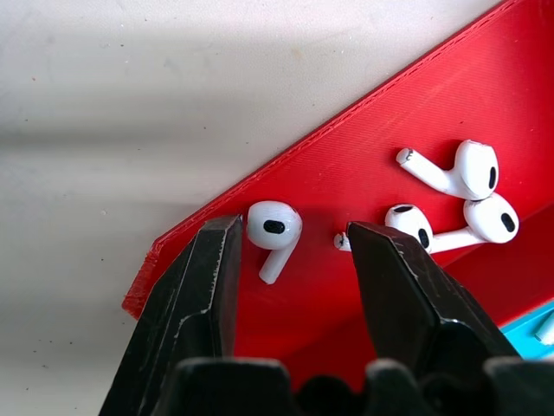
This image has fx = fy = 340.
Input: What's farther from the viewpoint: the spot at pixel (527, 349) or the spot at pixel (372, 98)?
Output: spot at pixel (527, 349)
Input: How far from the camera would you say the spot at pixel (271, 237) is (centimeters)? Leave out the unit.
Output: 10.4
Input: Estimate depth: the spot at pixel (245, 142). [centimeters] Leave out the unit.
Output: 10.1
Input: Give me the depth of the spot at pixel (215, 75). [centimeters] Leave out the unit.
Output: 9.4
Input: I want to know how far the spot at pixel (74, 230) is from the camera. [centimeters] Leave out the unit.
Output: 10.4
